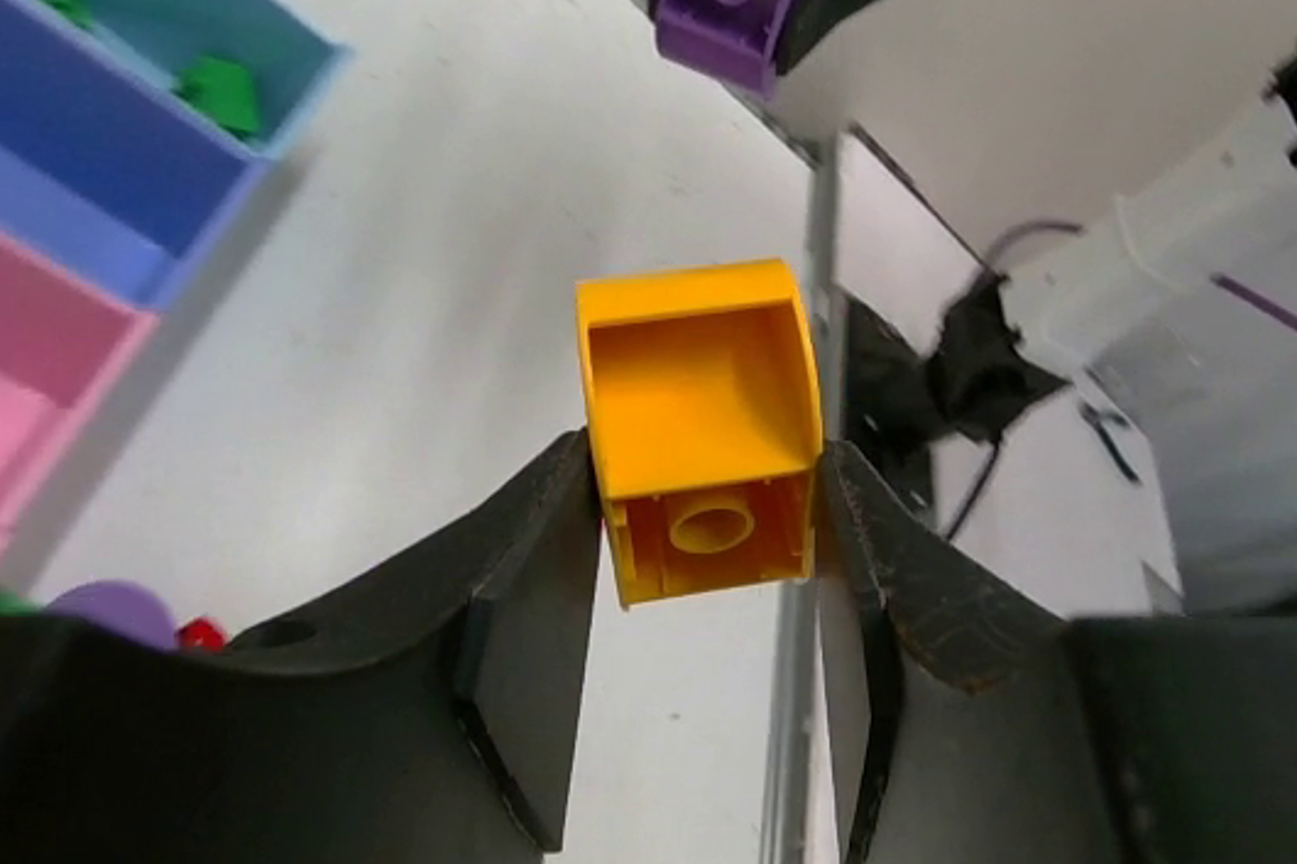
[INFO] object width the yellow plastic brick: 3.2 cm
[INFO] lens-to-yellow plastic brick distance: 13.7 cm
